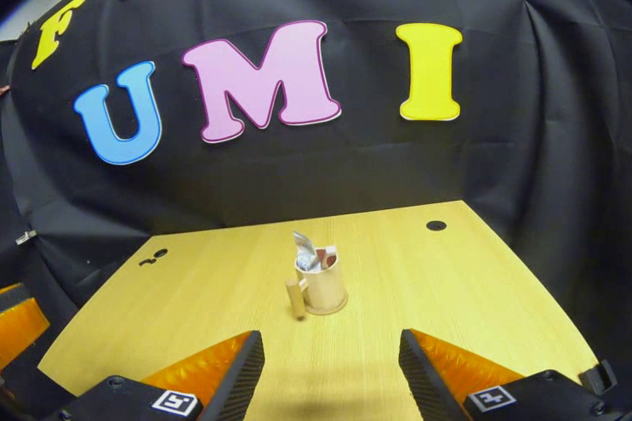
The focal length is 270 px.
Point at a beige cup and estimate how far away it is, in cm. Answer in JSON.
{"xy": [315, 292], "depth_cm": 45.3}
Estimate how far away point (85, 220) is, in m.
0.756
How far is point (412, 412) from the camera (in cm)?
24.5
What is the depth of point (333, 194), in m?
0.787
